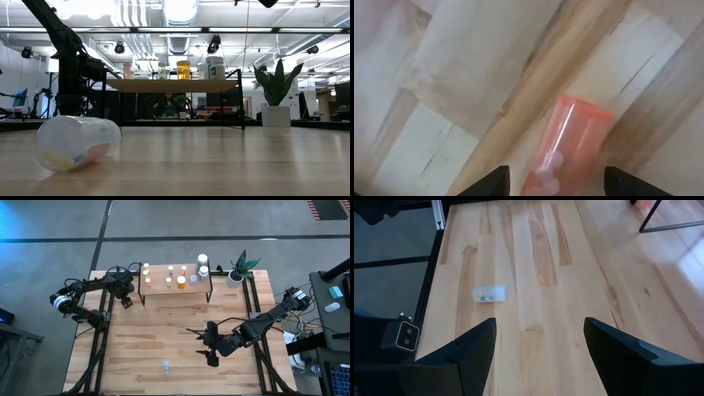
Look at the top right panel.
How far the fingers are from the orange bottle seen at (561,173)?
6 millimetres.
